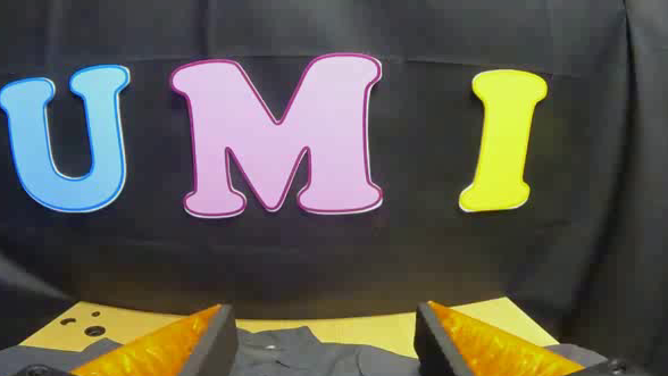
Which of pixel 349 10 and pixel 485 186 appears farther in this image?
pixel 485 186

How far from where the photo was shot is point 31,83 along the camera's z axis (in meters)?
0.473

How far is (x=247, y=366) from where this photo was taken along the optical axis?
23.38 inches

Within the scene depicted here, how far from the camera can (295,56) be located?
1.740 feet

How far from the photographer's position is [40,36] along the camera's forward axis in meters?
0.450

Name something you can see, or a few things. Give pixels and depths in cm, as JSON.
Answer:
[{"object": "light wooden table", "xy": [385, 327], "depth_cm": 72.3}]

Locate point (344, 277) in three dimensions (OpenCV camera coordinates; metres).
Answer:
(0.022, 0.198, 0.687)

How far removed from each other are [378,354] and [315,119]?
0.481m

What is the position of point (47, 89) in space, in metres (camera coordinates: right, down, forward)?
(-0.520, -0.188, 0.484)

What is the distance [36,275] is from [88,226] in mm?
229

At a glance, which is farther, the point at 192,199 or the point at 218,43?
the point at 192,199

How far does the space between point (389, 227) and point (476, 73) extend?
349 mm

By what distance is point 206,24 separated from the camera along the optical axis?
49.4 cm

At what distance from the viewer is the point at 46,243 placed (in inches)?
22.87

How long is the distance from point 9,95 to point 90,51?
217 millimetres

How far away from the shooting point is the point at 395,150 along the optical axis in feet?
1.972

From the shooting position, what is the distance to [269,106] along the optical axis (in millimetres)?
552
